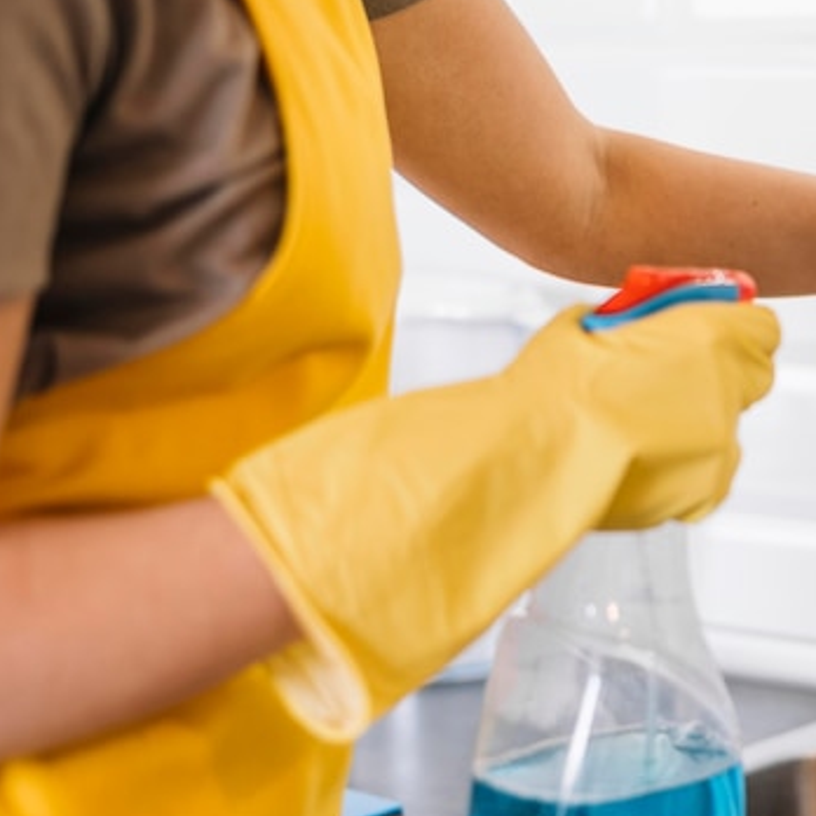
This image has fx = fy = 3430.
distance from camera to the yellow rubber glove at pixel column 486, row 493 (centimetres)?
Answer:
Looks like 121.3 cm.
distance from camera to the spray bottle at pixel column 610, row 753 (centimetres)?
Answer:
Looks like 140.2 cm.
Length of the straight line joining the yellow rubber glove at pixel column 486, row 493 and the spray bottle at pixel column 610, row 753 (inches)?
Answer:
It's about 8.7 in.
